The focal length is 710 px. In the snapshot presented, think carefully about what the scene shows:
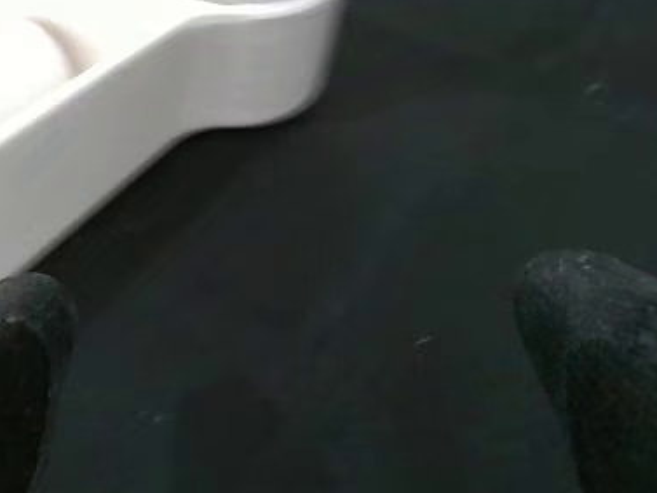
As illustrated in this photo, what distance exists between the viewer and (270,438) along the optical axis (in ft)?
0.485

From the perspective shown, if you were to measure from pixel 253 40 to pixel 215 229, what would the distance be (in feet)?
0.168

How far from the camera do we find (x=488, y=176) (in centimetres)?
21.5

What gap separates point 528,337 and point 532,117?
0.153 metres

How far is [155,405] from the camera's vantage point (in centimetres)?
14.8

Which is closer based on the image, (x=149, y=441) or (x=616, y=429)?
(x=616, y=429)

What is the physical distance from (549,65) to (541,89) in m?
0.017

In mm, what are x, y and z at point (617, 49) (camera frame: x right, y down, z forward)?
(107, -74, 274)

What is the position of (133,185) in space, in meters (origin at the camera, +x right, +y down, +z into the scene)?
(-0.054, -0.017, 0.190)

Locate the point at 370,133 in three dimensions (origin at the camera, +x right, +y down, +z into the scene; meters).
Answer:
(0.013, -0.035, 0.221)

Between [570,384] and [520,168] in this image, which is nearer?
[570,384]

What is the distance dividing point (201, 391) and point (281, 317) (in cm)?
2.7

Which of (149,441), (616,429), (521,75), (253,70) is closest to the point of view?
(616,429)

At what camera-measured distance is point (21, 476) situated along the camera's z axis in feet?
0.253

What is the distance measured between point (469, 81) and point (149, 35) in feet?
0.396

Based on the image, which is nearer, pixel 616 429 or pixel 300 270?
pixel 616 429

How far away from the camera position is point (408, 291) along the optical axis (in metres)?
0.179

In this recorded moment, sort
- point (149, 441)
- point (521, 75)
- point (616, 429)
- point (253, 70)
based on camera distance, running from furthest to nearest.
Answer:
point (521, 75) → point (253, 70) → point (149, 441) → point (616, 429)

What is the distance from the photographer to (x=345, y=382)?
6.26 inches

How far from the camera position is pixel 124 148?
177mm

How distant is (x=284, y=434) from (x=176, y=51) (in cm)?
9.9

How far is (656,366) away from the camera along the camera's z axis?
0.074 meters

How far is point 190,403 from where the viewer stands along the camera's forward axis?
150mm
